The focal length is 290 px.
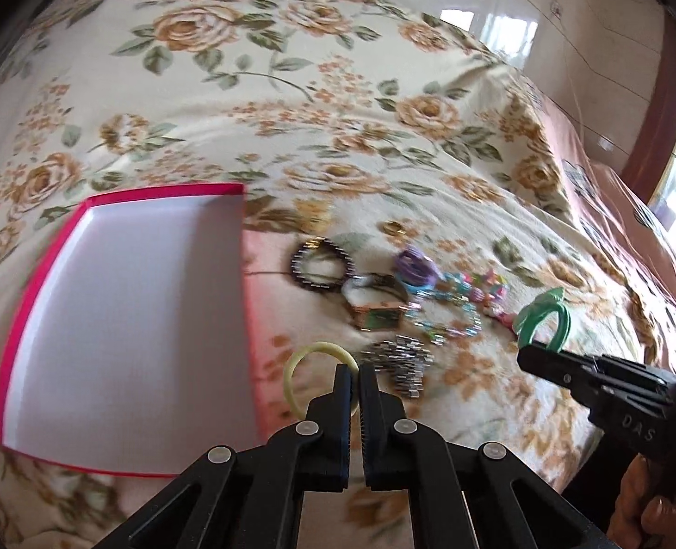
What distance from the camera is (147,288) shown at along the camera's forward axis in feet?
0.67

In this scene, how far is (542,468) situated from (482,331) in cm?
12.8

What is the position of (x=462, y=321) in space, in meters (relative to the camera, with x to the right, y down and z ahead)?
(0.106, 0.039, 0.225)

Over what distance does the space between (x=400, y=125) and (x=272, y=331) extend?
60.2cm

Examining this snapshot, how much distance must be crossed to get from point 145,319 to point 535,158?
0.84 metres

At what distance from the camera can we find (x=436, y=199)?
1.293 ft

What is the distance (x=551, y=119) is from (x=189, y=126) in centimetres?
121.0

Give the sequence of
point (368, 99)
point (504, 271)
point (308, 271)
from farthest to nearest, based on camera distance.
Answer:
1. point (368, 99)
2. point (504, 271)
3. point (308, 271)

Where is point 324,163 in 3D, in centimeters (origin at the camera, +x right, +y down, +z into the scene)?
(-2.2, -17.1, 41.7)

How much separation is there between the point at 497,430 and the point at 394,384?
0.265 ft

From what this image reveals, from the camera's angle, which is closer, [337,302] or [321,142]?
[337,302]

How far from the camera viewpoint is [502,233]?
1.180 feet

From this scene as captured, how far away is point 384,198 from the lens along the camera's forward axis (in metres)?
0.37

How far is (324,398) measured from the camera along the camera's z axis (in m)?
0.09

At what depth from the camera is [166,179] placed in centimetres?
35.2

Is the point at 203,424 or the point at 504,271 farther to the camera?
the point at 504,271

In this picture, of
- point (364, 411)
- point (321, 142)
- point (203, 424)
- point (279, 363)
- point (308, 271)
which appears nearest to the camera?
point (364, 411)

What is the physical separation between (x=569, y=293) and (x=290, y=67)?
628 mm

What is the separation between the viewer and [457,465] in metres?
0.06

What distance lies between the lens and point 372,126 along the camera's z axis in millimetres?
575

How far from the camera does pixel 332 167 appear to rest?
0.41m

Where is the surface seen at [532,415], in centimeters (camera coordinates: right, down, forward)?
(14.5, 10.2, 15.7)

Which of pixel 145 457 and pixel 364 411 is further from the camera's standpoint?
pixel 145 457
